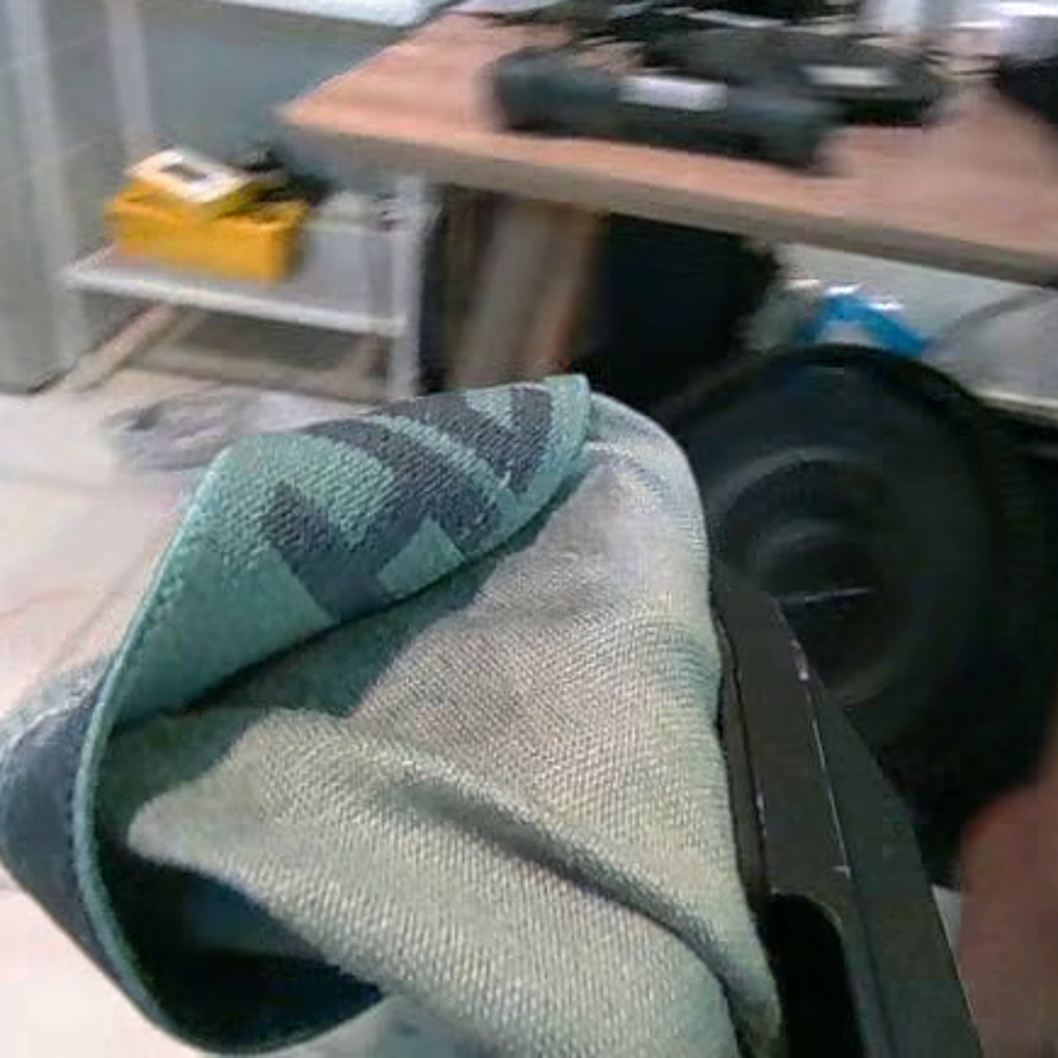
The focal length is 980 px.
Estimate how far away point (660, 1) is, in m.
0.809
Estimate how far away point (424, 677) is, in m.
0.073
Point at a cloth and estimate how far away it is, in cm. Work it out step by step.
Pixel: (390, 747)
Edges: (303, 435), (389, 993)
Span in the image = √((389 − 303)² + (993 − 435)²) = 565 px
Actual span ≈ 3.8 cm
Distance from the camera = focal length × actual span ÷ span in the image = 980 × 3.8 ÷ 565 = 6.6 cm
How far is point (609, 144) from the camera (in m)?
0.568
